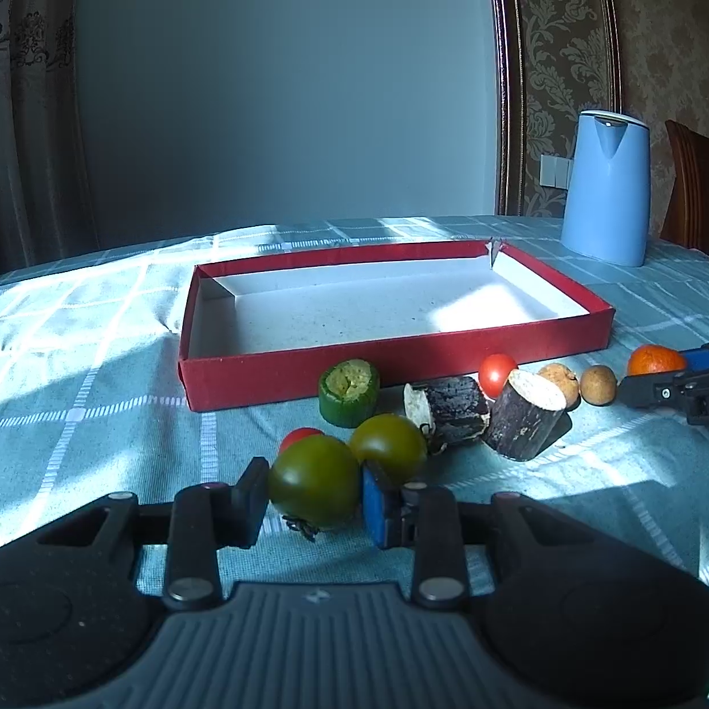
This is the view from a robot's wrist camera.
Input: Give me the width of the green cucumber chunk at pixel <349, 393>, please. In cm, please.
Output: approximately 3.1 centimeters
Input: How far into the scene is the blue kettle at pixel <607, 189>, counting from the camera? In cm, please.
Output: approximately 47.9 centimeters
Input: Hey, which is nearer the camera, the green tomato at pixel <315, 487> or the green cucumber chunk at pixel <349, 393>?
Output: the green tomato
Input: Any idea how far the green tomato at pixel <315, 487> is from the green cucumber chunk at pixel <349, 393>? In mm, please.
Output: approximately 83 millimeters
